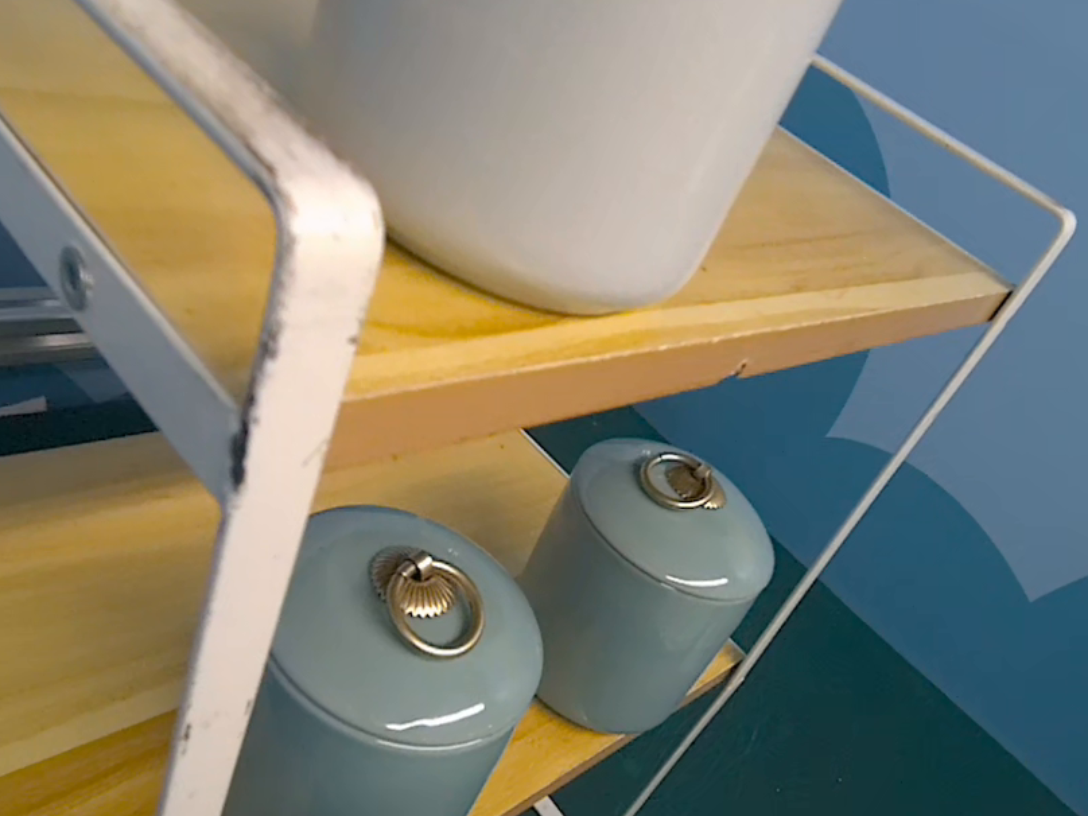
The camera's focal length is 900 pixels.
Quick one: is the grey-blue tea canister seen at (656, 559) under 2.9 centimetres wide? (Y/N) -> N
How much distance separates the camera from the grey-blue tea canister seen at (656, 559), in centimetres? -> About 27.7 centimetres from the camera.
